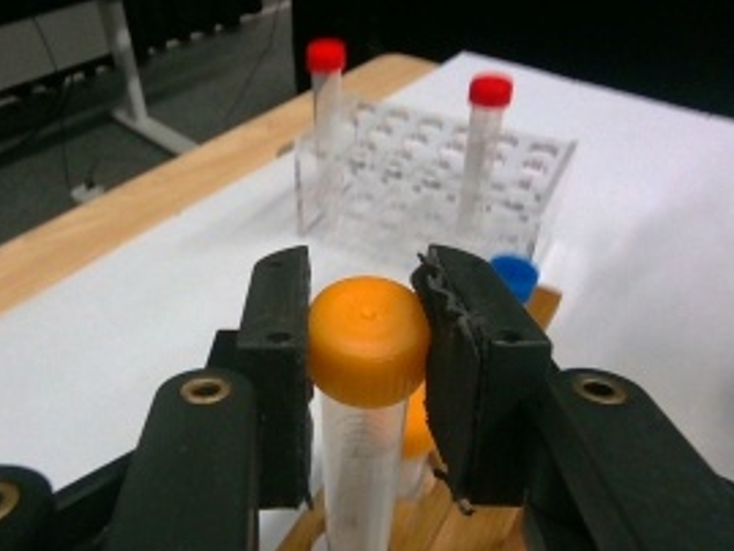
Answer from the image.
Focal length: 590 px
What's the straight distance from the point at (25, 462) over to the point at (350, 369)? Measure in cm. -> The estimated distance from the point at (350, 369) to the point at (25, 462) is 25.2 cm.
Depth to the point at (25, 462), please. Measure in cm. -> The estimated depth of the point at (25, 462) from the camera is 26.6 cm.
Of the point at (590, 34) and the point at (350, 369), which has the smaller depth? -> Comparing how far the point at (590, 34) and the point at (350, 369) are from the camera, the nearer is the point at (350, 369).
